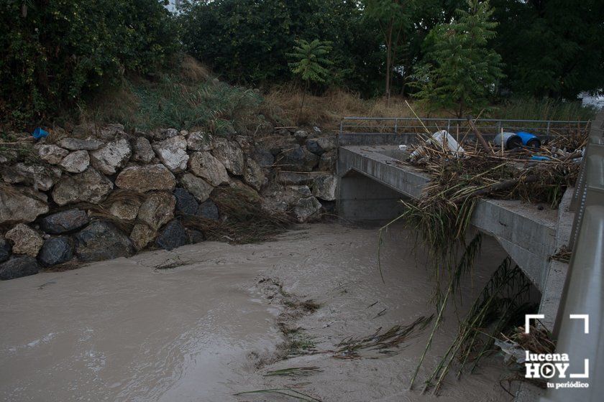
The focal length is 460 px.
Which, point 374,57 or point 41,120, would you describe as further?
point 374,57

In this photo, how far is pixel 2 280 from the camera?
29.6 ft

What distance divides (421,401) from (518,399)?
2771 millimetres

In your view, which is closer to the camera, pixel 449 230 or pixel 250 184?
pixel 449 230

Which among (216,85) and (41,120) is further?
(216,85)

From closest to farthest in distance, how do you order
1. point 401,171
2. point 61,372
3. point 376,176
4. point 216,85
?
point 61,372, point 401,171, point 376,176, point 216,85

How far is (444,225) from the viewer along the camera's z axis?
21.1 ft

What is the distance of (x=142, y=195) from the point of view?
34.9 ft

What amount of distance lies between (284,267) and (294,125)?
510 cm

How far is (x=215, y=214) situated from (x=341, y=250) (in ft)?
10.6

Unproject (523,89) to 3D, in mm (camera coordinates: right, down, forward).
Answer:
(8060, -4076, 16875)

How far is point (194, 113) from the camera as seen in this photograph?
39.1 ft

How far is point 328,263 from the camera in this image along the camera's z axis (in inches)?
394

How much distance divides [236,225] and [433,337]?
20.5 feet

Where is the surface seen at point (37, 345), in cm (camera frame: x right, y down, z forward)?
(-386, 211, 675)

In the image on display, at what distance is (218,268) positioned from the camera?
970cm

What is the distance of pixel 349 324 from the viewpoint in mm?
7418

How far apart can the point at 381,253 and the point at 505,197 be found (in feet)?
14.6

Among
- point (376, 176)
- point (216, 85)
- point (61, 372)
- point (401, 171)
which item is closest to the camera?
point (61, 372)

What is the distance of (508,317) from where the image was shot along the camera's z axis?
19.2 feet

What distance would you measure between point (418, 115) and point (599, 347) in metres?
13.5

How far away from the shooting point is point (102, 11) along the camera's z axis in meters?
11.4

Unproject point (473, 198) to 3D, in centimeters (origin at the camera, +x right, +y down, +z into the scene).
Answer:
(239, -4, 646)
